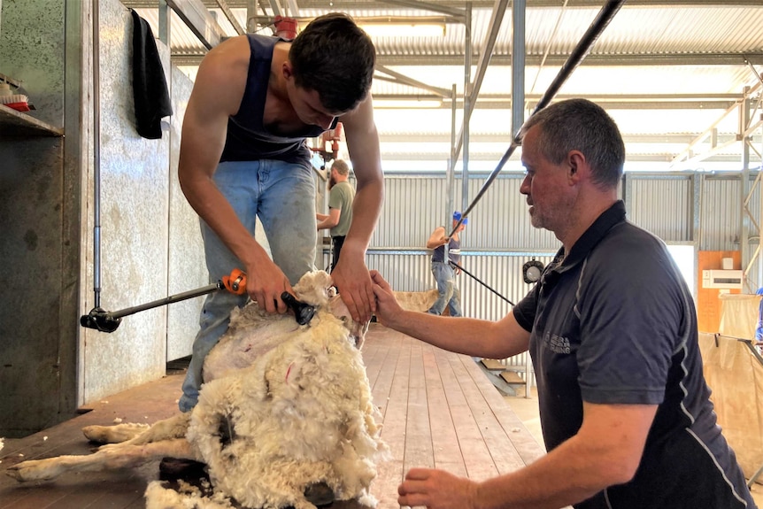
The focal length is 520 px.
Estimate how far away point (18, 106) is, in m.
2.428
